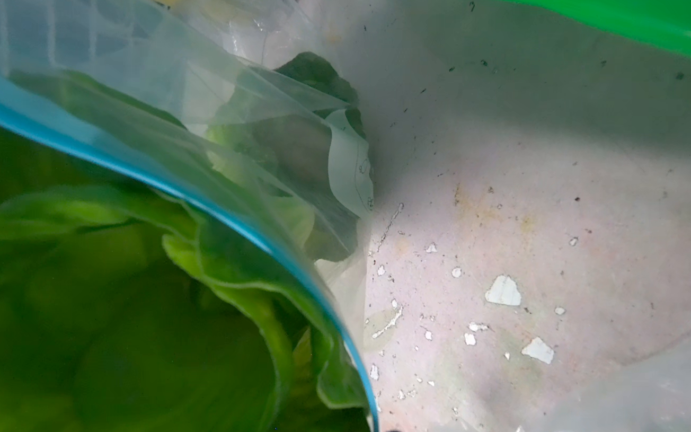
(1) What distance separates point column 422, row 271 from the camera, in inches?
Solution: Point column 422, row 271 sits about 9.6 inches away.
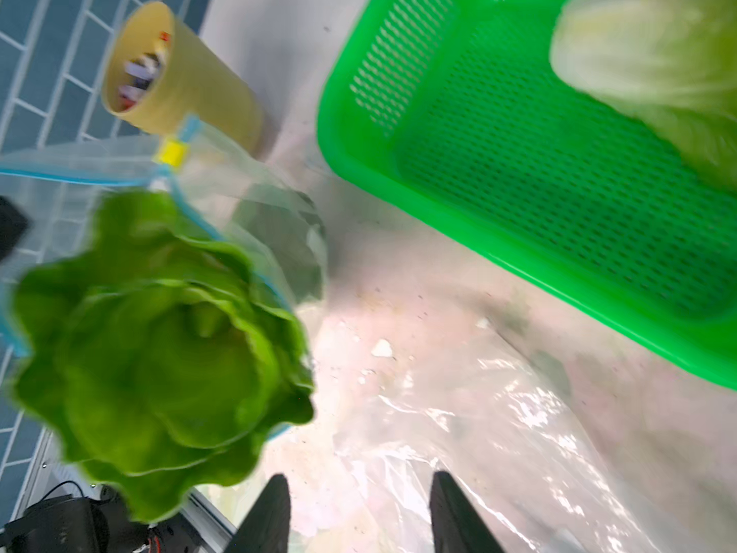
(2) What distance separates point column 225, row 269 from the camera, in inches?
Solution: Point column 225, row 269 sits about 5.7 inches away.
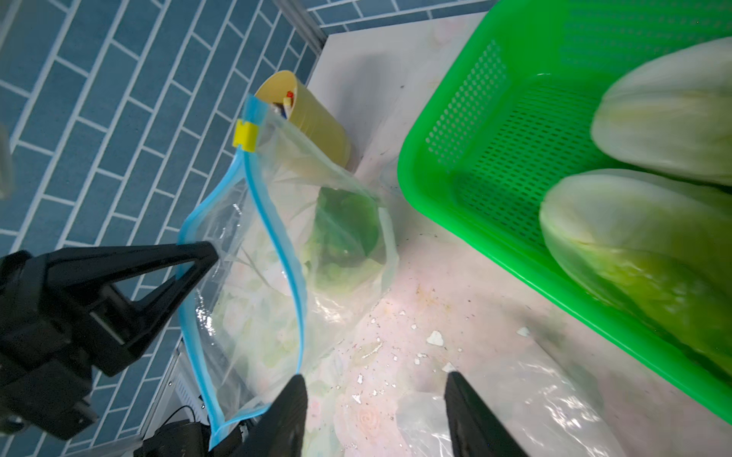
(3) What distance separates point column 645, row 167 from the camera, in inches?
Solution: Point column 645, row 167 sits about 8.9 inches away.
